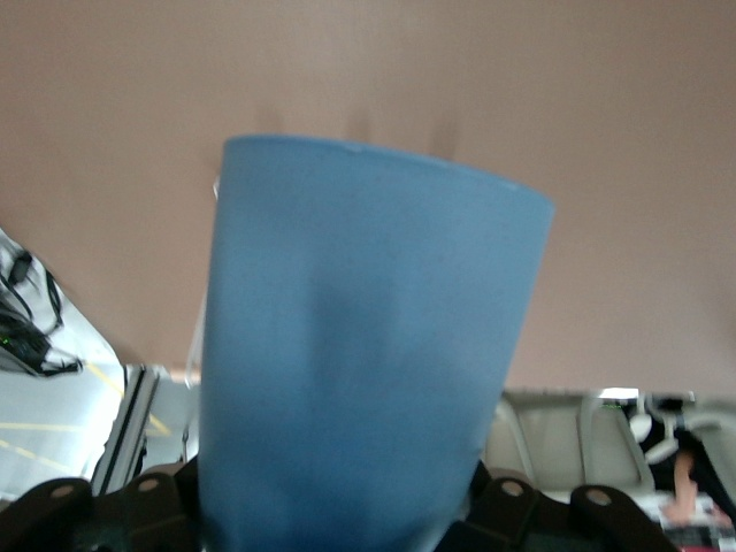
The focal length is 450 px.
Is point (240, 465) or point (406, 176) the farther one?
point (240, 465)

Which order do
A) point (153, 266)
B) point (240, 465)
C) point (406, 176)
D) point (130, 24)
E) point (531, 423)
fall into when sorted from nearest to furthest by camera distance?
point (406, 176)
point (240, 465)
point (130, 24)
point (153, 266)
point (531, 423)

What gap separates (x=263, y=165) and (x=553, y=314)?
0.58m

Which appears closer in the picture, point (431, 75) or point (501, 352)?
point (501, 352)

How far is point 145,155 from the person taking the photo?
1.302 ft

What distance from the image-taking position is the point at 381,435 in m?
0.09

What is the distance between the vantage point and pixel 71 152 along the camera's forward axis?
1.300 feet

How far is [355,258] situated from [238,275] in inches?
0.92

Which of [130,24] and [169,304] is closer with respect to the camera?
[130,24]

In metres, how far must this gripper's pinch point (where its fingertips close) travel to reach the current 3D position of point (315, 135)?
0.28

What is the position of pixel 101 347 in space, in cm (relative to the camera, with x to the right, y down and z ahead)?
(-43.8, 10.9, 71.9)

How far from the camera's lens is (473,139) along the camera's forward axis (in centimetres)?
37.1

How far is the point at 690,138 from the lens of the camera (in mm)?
362

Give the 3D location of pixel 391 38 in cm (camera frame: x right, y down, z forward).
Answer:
(1.4, -16.7, 30.6)

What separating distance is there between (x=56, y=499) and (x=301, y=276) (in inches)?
3.24

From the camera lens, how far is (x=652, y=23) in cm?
29.1

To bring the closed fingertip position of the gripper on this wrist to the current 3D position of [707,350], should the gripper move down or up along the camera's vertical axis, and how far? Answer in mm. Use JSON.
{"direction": "down", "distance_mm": 40}

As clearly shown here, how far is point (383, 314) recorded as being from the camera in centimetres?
8.0

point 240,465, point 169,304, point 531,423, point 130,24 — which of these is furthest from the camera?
point 531,423

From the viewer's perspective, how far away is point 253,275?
82 mm

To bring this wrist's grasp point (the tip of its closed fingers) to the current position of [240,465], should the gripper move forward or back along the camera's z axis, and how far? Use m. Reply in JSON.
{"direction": "back", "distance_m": 0.071}

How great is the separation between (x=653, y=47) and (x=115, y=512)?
38.8 cm

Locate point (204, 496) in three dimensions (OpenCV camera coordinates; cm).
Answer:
(-4.0, 5.1, 10.5)

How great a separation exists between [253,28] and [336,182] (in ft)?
0.95

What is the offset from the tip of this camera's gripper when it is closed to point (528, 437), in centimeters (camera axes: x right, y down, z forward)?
(45.7, 38.3, 109.8)

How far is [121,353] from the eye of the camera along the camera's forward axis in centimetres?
73.4

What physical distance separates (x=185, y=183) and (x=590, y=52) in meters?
0.35
